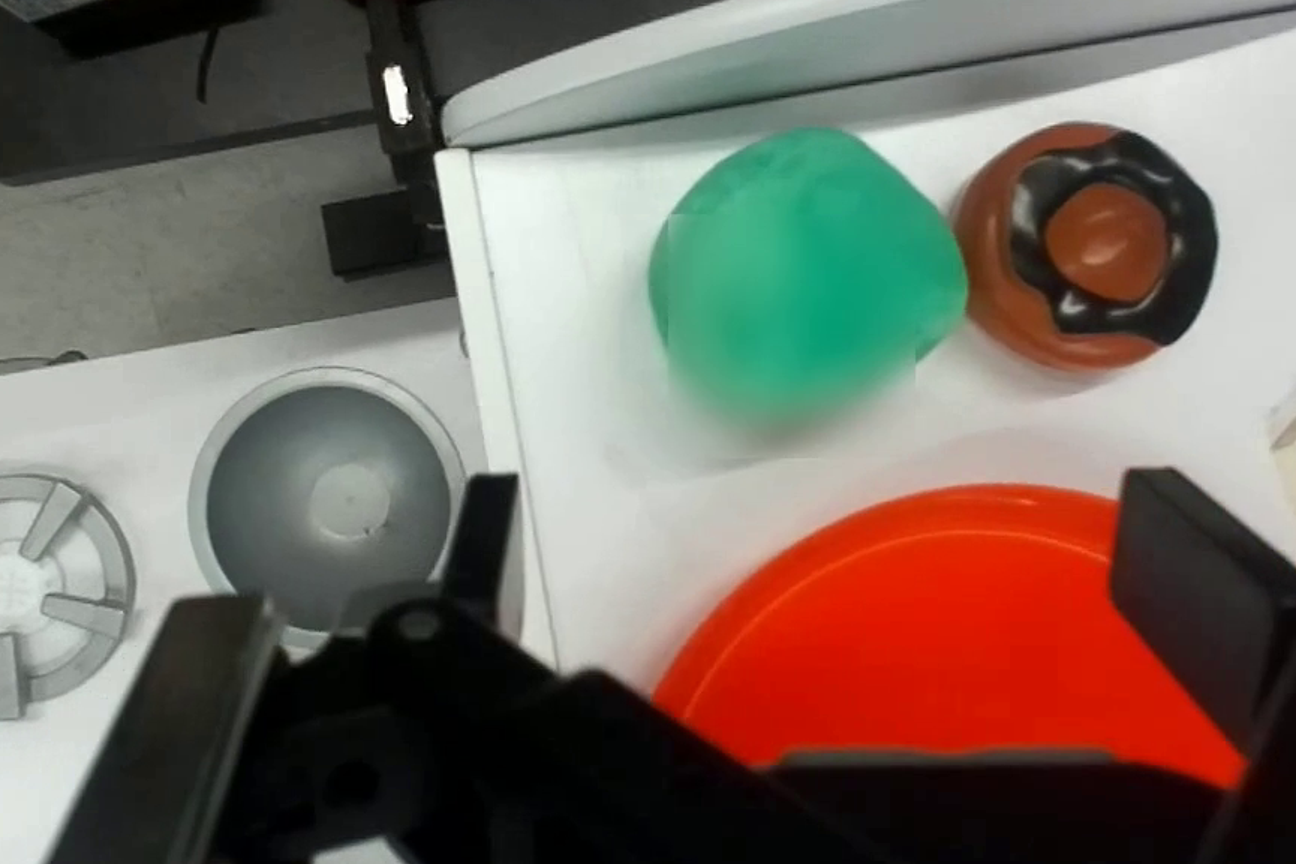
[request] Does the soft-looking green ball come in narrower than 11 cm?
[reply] Yes.
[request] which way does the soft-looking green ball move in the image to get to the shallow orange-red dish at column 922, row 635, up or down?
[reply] Down.
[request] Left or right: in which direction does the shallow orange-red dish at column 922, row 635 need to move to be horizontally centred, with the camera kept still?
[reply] Left.
